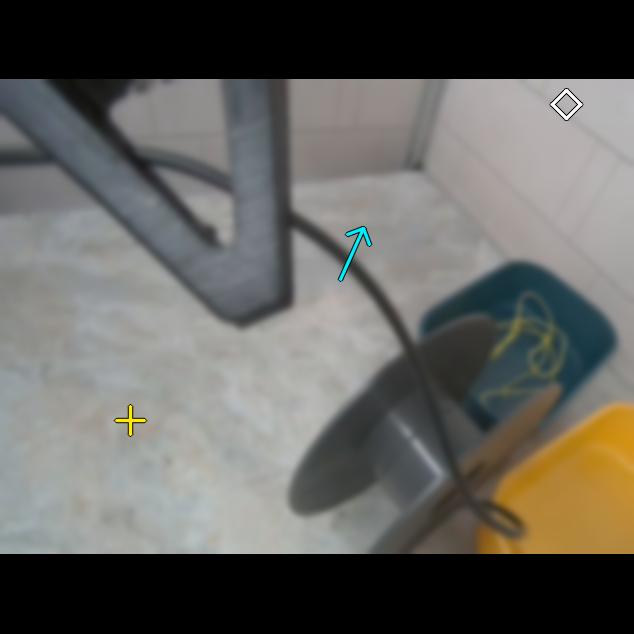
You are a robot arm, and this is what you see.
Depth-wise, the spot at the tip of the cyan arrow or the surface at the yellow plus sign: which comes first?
surface at the yellow plus sign
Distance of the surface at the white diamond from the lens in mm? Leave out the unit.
559
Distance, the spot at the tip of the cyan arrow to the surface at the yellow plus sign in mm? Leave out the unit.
390
